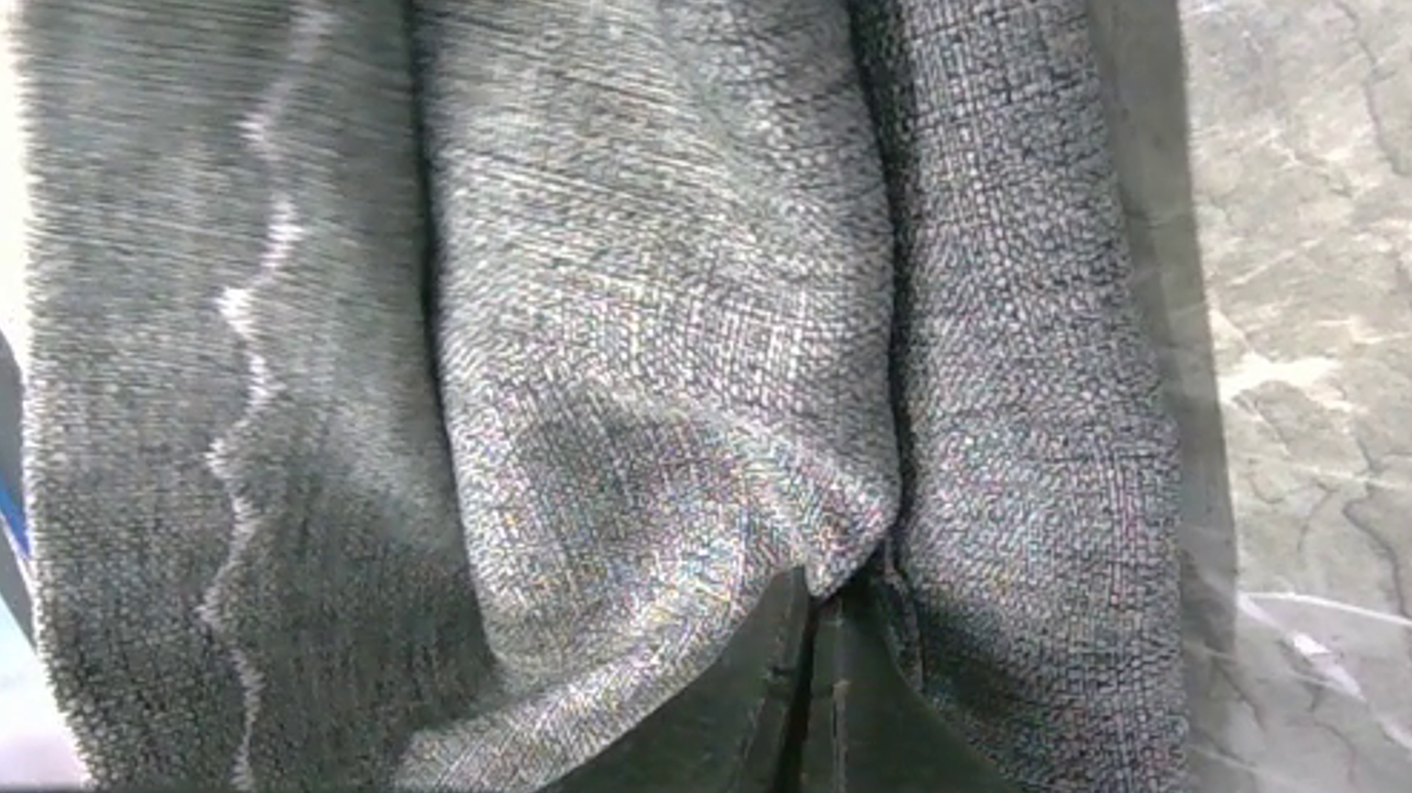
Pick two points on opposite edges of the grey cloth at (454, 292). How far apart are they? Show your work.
Real size ≈ 11.7 cm
Edges: (30, 292), (1127, 292)
Size in pixels = 1127 - 30 = 1097 px
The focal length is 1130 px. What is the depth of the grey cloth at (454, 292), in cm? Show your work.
Distance from the camera = focal length × real size / size in pixels = 1130 × 11.7 / 1097 = 12.1 cm
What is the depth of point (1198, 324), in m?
0.112
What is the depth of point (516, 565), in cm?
14.9
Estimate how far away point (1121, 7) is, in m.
0.104
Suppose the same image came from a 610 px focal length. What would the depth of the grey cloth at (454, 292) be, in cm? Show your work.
Distance from the camera = focal length × real size / size in pixels = 610 × 11.7 / 1097 = 6.5 cm
